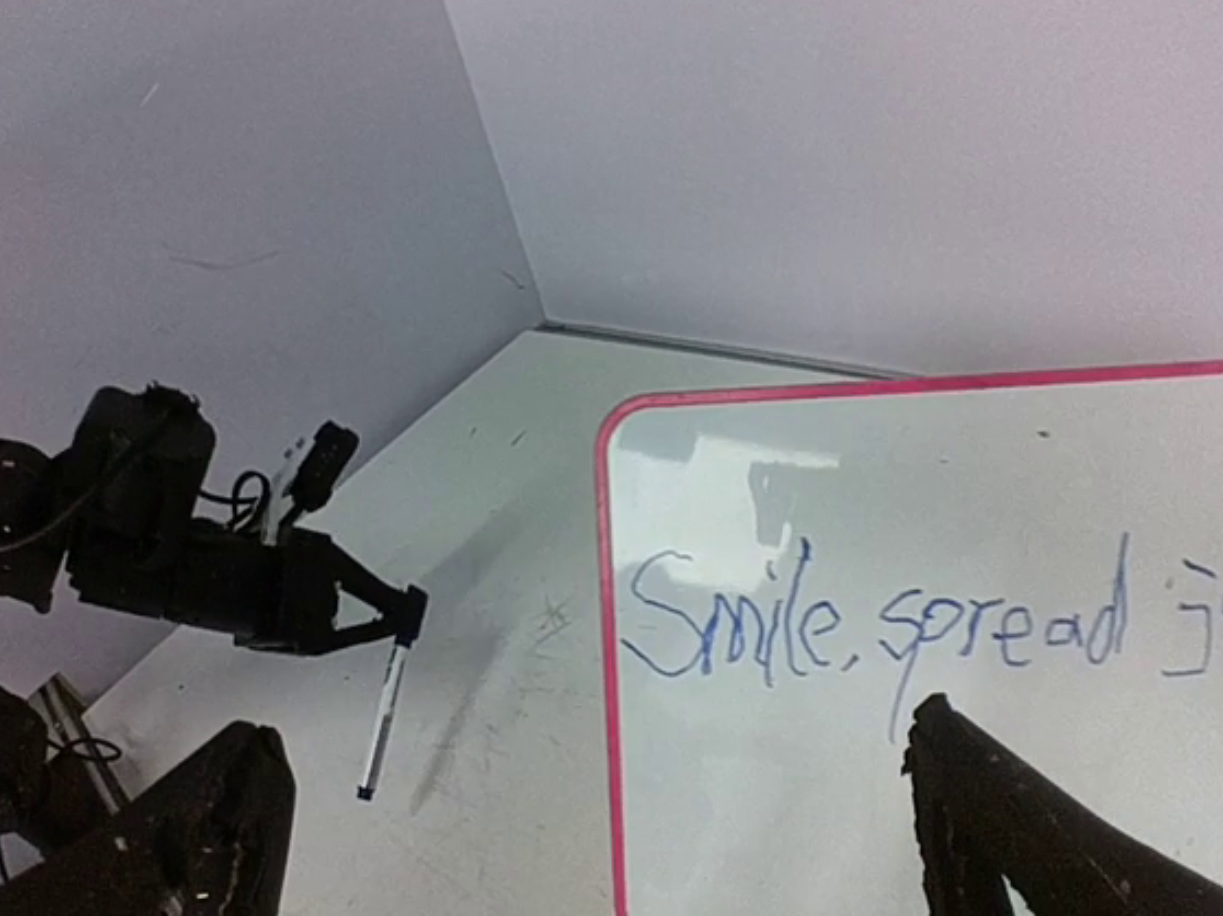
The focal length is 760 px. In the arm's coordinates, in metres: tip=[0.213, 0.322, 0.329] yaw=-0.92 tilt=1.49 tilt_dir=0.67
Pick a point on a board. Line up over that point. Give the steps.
Board: at (1068, 553)
Spot straight below the gripper: below the picture
Offset right in the picture ≈ 0.148 m
Offset up in the picture ≈ 0.120 m
Picture right, in the arm's axes = (cos(yaw), sin(yaw)) = (cos(-0.92), sin(-0.92)) = (0.606, -0.796)
Picture up, in the arm's axes = (-sin(yaw), cos(yaw)) = (0.796, 0.606)
Move = offset right · picture right + offset up · picture up = 0.148 · (0.606, -0.796) + 0.120 · (0.796, 0.606) = (0.185, -0.045) m
New position = tip + move = (0.213, 0.322) + (0.185, -0.045) = (0.398, 0.277) m
Distance to move = √(0.185² + (-0.045)²) = 0.190 m
Lined up before the move (within 0.02 m)? 0.190 ≥ 0.02, so no
